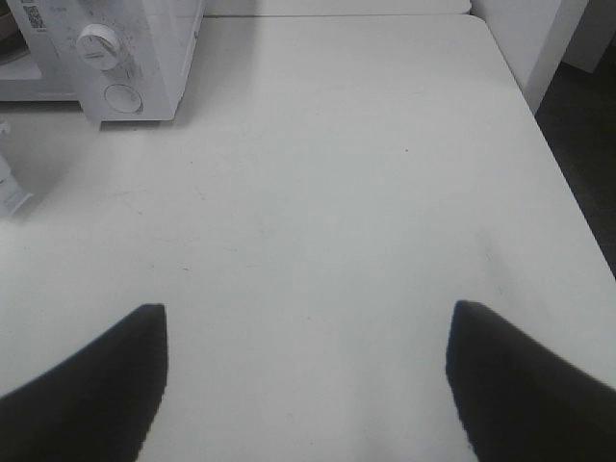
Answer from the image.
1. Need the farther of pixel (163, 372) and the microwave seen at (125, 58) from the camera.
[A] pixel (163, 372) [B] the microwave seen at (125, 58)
[B]
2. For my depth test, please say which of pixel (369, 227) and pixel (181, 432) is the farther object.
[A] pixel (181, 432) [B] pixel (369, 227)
[B]
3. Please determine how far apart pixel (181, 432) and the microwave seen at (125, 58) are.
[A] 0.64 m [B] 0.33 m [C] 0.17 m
[B]
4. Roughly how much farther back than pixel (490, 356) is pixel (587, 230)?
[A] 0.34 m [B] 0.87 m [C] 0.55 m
[A]
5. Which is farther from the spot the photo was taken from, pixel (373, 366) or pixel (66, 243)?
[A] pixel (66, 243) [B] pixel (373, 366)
[A]
